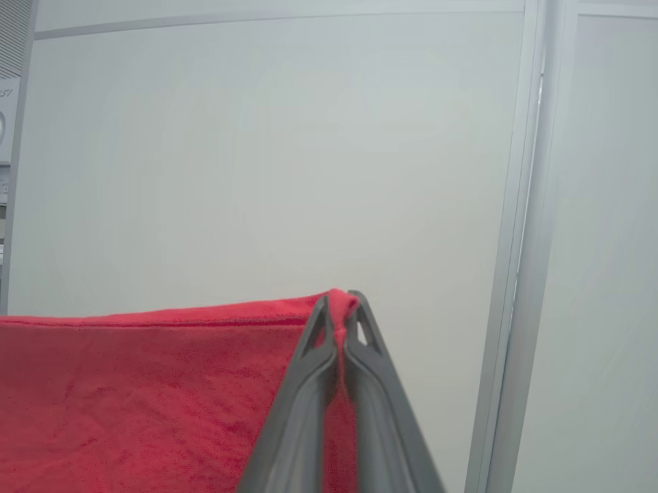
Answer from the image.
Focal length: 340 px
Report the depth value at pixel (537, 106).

0.393 m.

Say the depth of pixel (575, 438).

0.400 m.

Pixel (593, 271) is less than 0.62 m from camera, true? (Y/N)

Y.

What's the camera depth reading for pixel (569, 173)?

0.386 m.

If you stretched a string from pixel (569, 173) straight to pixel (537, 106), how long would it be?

0.086 m.

